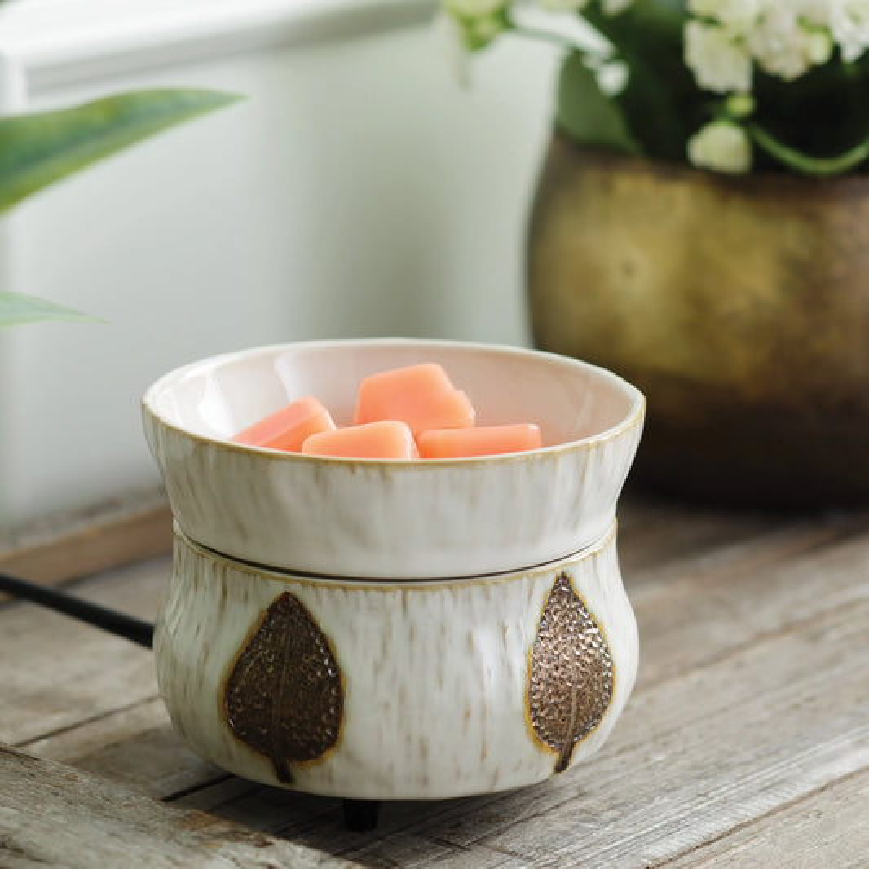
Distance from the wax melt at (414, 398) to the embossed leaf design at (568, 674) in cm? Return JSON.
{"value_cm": 8.9}
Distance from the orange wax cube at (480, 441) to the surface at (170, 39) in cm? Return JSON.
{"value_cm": 31.0}
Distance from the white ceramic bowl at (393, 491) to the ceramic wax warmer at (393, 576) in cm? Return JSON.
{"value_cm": 2.6}
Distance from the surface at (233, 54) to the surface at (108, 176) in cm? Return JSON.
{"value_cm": 7.3}
